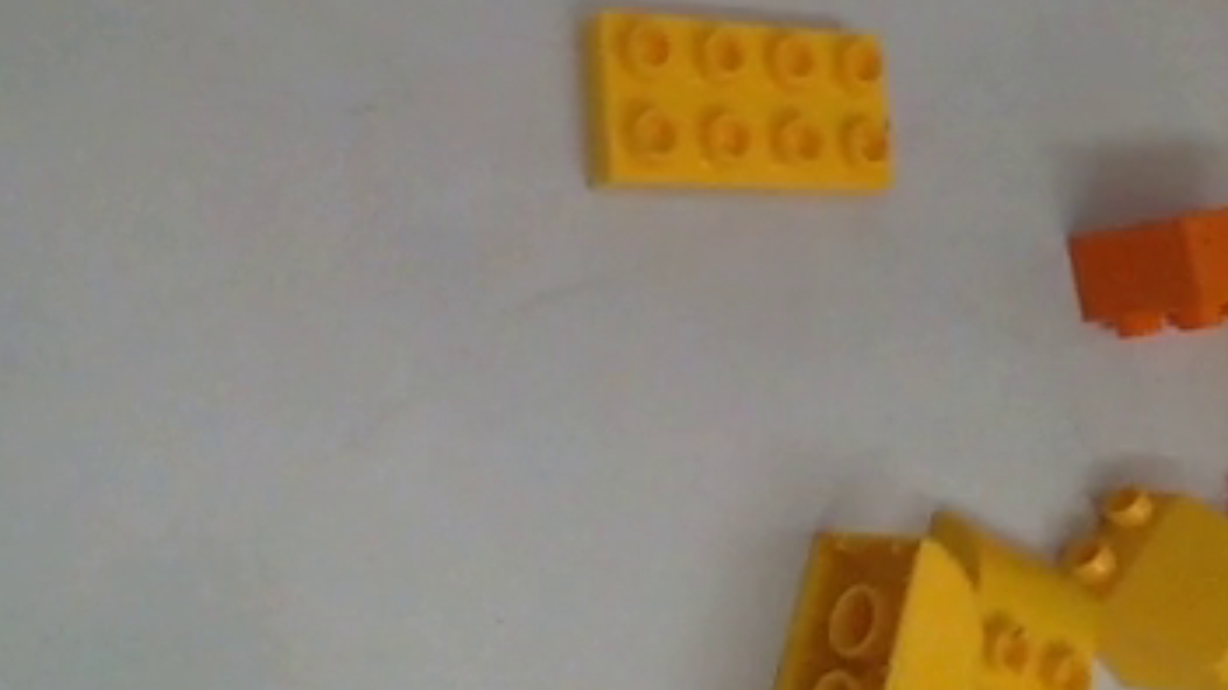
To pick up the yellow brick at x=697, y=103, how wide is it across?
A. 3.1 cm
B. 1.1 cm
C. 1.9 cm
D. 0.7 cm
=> A.
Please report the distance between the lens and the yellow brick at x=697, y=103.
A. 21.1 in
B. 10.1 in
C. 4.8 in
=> B.
